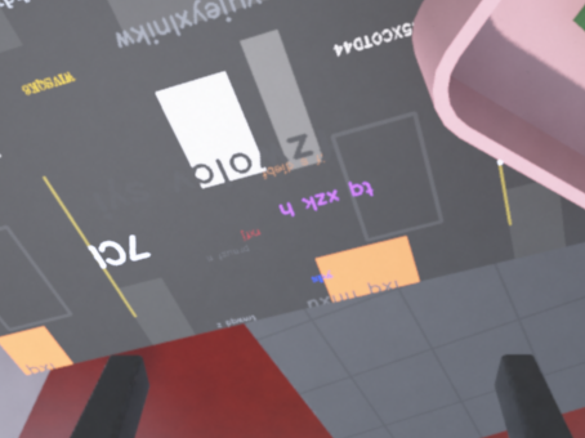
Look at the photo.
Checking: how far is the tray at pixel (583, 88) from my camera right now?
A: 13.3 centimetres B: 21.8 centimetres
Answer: B
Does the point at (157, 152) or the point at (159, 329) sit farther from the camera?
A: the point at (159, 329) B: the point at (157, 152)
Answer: A
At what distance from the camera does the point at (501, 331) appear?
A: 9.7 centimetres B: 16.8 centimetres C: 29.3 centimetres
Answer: C
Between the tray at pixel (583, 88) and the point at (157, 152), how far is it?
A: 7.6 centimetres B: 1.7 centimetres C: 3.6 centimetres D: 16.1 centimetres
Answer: D
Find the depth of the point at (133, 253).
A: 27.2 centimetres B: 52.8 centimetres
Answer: A
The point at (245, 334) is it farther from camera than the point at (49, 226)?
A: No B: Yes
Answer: B
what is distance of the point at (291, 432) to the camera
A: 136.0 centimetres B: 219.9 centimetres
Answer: A
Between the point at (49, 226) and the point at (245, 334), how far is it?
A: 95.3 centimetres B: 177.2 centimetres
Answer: A
